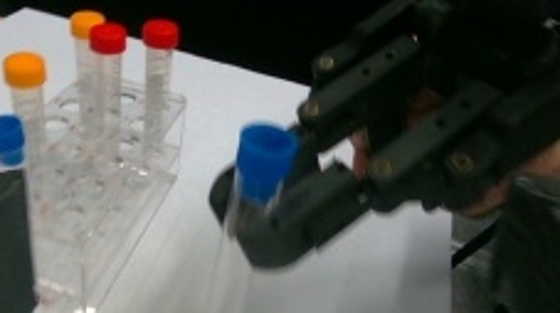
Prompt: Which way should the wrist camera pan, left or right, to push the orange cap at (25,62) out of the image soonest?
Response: Right

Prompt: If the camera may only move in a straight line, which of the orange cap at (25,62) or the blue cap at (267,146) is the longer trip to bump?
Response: The orange cap

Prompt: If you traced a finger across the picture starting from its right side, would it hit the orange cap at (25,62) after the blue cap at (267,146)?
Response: Yes

